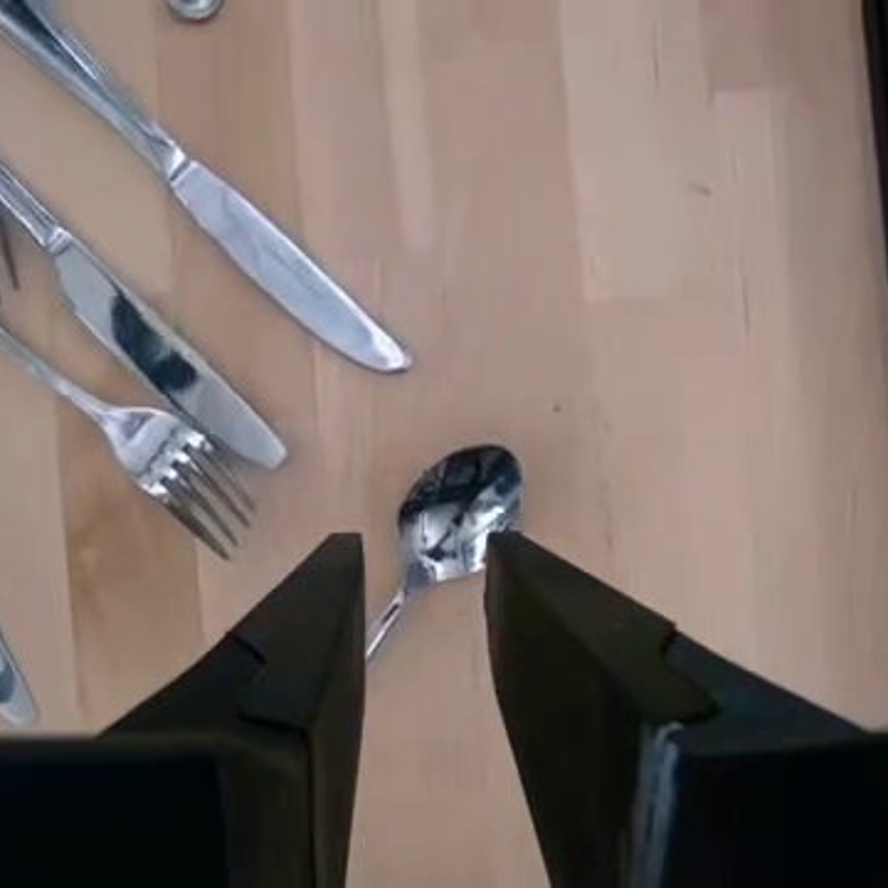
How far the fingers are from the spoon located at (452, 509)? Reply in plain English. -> Around 15.6 cm, I'd say.
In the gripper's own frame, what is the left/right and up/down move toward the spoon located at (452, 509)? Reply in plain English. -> Go 2.4 cm right and 5.7 cm down.
